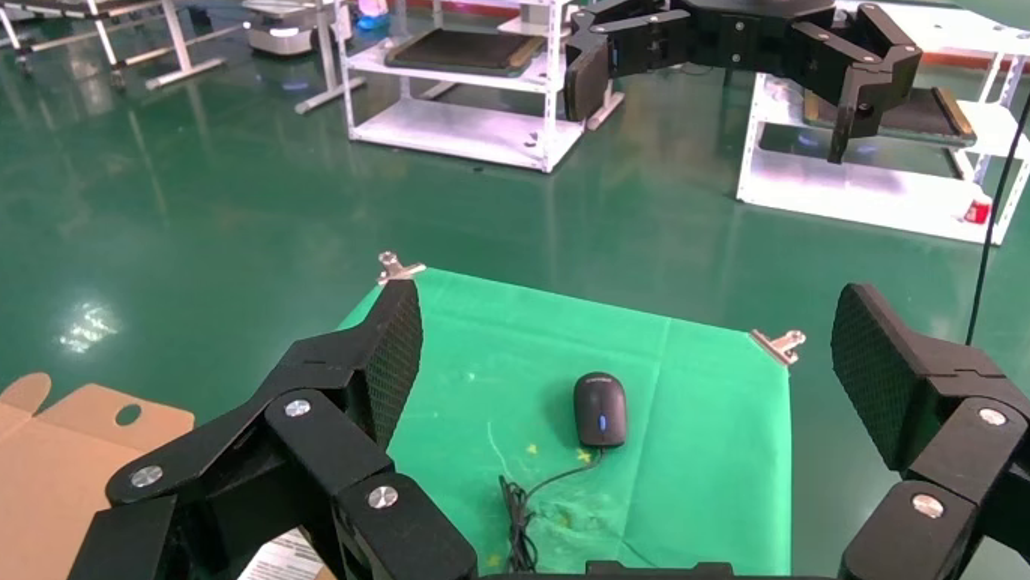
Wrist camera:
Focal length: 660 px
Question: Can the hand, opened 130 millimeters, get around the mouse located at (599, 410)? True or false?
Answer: true

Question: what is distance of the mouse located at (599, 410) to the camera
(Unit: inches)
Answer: Roughly 28.7 inches from the viewpoint.

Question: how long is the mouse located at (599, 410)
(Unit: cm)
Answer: My estimate is 8.6 centimeters.

